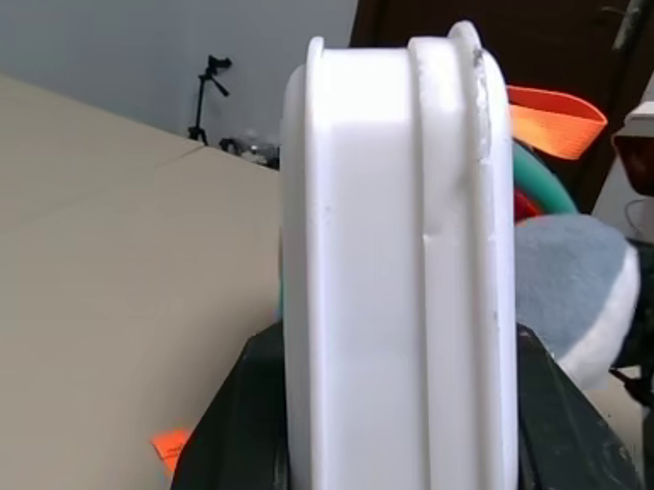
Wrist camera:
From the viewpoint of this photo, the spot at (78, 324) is 494 millimetres away.
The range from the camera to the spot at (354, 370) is 82 millimetres.
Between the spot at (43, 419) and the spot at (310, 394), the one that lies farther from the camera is the spot at (43, 419).
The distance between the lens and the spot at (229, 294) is 589 millimetres.
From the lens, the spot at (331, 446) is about 80 millimetres away.
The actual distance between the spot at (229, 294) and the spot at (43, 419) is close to 218 millimetres.
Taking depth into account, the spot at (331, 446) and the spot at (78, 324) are 455 millimetres apart.
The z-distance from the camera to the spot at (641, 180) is 367 millimetres.
